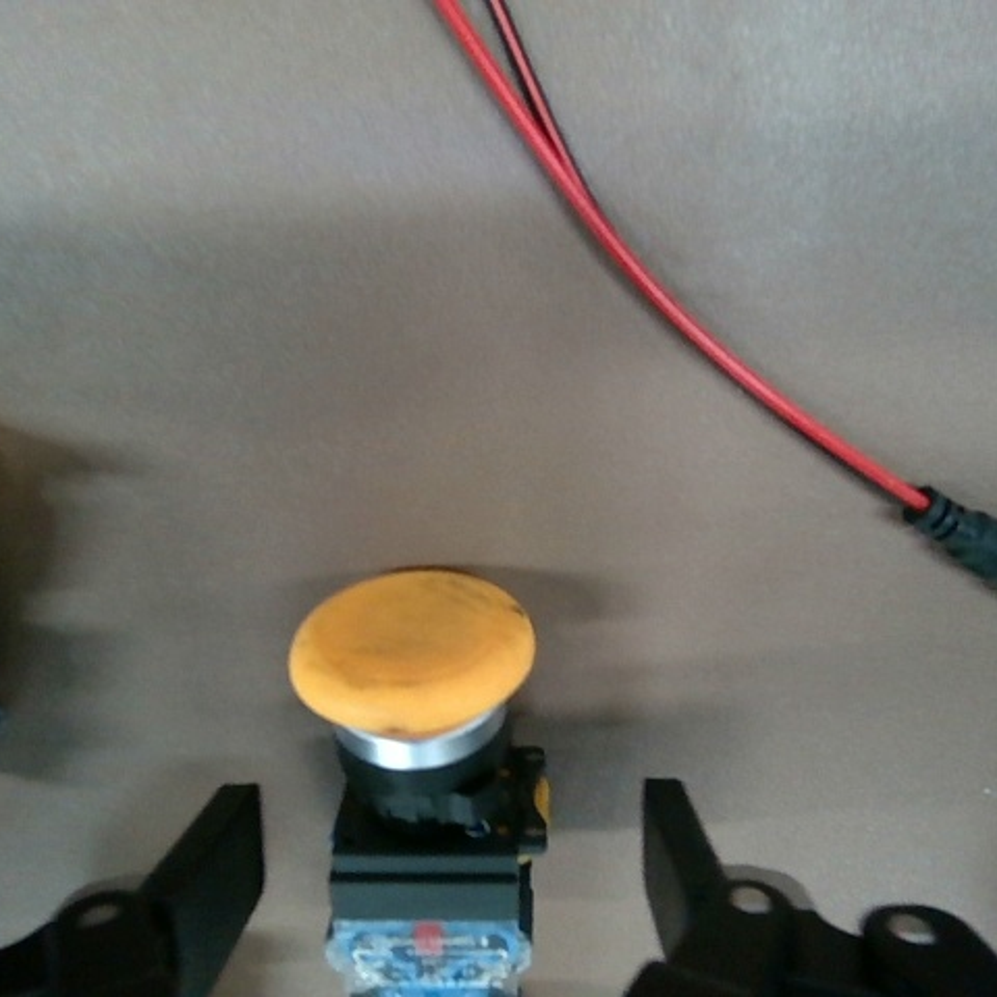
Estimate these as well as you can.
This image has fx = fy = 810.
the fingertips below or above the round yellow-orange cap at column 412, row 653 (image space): below
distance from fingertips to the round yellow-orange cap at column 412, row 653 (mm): 54
